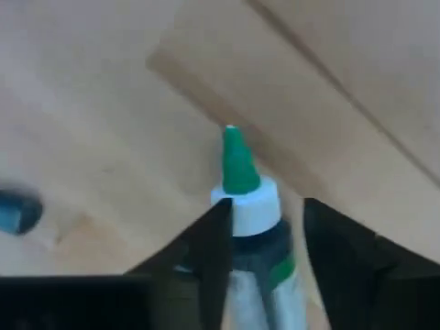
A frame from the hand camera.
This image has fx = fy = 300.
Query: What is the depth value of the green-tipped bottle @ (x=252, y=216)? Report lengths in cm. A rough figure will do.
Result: I'd estimate 11 cm.
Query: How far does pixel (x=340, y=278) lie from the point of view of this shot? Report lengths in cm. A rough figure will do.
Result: That's 8 cm.
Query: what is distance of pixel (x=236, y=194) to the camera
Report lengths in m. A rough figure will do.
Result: Roughly 0.12 m from the viewpoint.
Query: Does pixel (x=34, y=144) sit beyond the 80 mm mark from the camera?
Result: yes
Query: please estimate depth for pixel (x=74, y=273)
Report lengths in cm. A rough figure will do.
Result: It's about 20 cm away.
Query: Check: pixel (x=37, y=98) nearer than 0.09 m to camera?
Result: no
